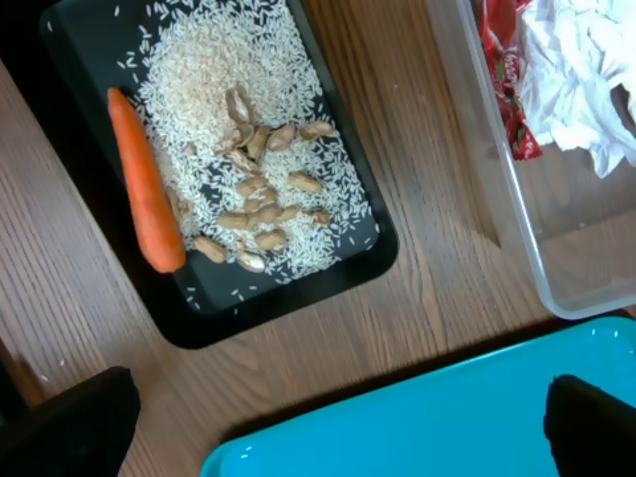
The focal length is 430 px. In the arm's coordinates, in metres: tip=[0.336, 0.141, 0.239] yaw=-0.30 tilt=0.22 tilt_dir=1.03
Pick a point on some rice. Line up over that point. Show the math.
Rice: at (228, 45)
Going straight down, the gripper lands at: (326, 208)
Offset right in the picture ≈ -0.067 m
Offset up in the picture ≈ 0.115 m
Picture right, in the arm's axes = (cos(yaw), sin(yaw)) = (cos(-0.30), sin(-0.30)) = (0.955, -0.296)
Picture up, in the arm's axes = (-sin(yaw), cos(yaw)) = (0.296, 0.955)
Move = offset right * picture right + offset up * picture up = -0.067 * (0.955, -0.296) + 0.115 * (0.296, 0.955) = (-0.030, 0.130) m
Goal = tip + move = (0.336, 0.141) + (-0.030, 0.130) = (0.306, 0.271) m
Distance to move = sqrt((-0.030)^2 + 0.130^2) = 0.133 m
Lined up already (within 0.02 m)? 0.133 >= 0.02, so no
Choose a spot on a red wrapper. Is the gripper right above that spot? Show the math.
Red wrapper: at (498, 54)
Going straight down, the gripper lands at: (326, 208)
Offset right in the picture ≈ 0.109 m
Offset up in the picture ≈ 0.106 m
Picture right, in the arm's axes = (cos(yaw), sin(yaw)) = (cos(-0.30), sin(-0.30)) = (0.955, -0.296)
Picture up, in the arm's axes = (-sin(yaw), cos(yaw)) = (0.296, 0.955)
Move = offset right * picture right + offset up * picture up = 0.109 * (0.955, -0.296) + 0.106 * (0.296, 0.955) = (0.135, 0.069) m
Goal = tip + move = (0.336, 0.141) + (0.135, 0.069) = (0.471, 0.210) m
Distance to move = sqrt(0.135^2 + 0.069^2) = 0.152 m
Lined up (within 0.02 m)? 0.152 >= 0.02, so no
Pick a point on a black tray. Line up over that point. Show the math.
Black tray: at (69, 107)
Going straight down, the gripper lands at: (326, 208)
Offset right in the picture ≈ -0.182 m
Offset up in the picture ≈ 0.074 m
Picture right, in the arm's axes = (cos(yaw), sin(yaw)) = (cos(-0.30), sin(-0.30)) = (0.955, -0.296)
Picture up, in the arm's axes = (-sin(yaw), cos(yaw)) = (0.296, 0.955)
Move = offset right * picture right + offset up * picture up = -0.182 * (0.955, -0.296) + 0.074 * (0.296, 0.955) = (-0.152, 0.125) m
Goal = tip + move = (0.336, 0.141) + (-0.152, 0.125) = (0.184, 0.266) m
Distance to move = sqrt((-0.152)^2 + 0.125^2) = 0.197 m
Lined up already (within 0.02 m)? 0.197 >= 0.02, so no
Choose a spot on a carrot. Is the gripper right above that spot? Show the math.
Carrot: at (158, 229)
Going straight down, the gripper lands at: (326, 208)
Offset right in the picture ≈ -0.121 m
Offset up in the picture ≈ -0.011 m
Picture right, in the arm's axes = (cos(yaw), sin(yaw)) = (cos(-0.30), sin(-0.30)) = (0.955, -0.296)
Picture up, in the arm's axes = (-sin(yaw), cos(yaw)) = (0.296, 0.955)
Move = offset right * picture right + offset up * picture up = -0.121 * (0.955, -0.296) + (-0.011) * (0.296, 0.955) = (-0.119, 0.025) m
Goal = tip + move = (0.336, 0.141) + (-0.119, 0.025) = (0.217, 0.166) m
Distance to move = sqrt((-0.119)^2 + 0.025^2) = 0.122 m
Lined up (within 0.02 m)? 0.122 >= 0.02, so no
